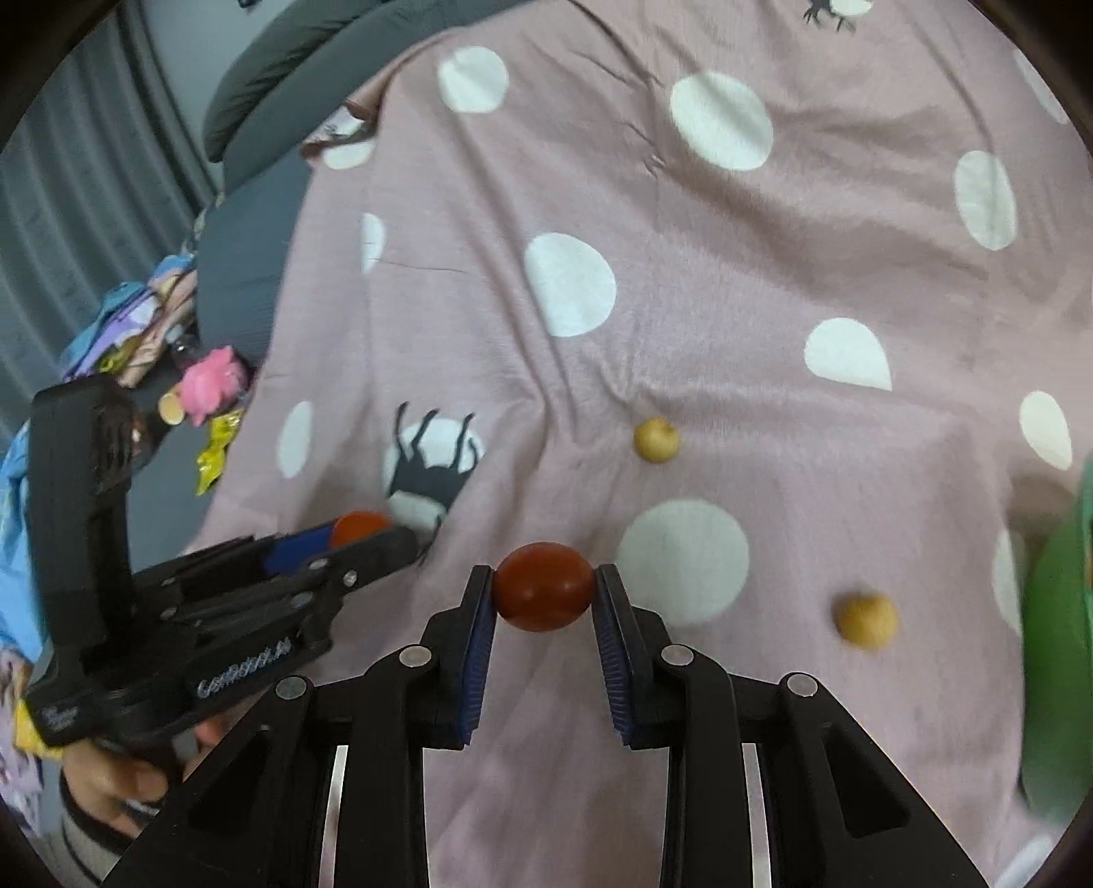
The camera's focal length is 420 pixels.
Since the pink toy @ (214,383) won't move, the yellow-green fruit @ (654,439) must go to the left in the image to meet it.
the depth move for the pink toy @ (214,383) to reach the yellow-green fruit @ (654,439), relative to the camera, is closer
